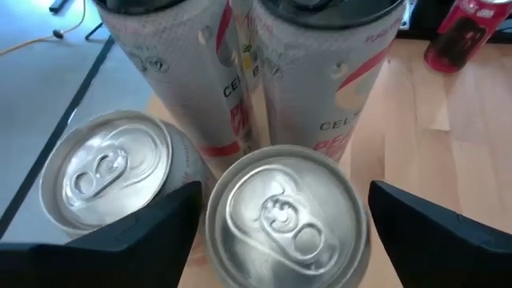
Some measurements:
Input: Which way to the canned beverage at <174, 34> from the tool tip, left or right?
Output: The answer is left.
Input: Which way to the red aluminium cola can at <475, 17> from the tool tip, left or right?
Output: The answer is right.
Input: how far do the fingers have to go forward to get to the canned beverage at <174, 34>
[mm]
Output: Around 14 millimetres to go.
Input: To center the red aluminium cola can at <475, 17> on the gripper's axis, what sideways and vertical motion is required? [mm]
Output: It's 276 millimetres right and 101 millimetres up in the gripper's frame.
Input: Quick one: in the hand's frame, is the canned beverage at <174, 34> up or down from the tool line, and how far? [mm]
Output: The up/down offset of the canned beverage at <174, 34> from the tool axis, in gripper coordinates, is 62 millimetres up.
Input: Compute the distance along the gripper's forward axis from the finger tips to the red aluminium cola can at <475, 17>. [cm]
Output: It's 28.2 centimetres.
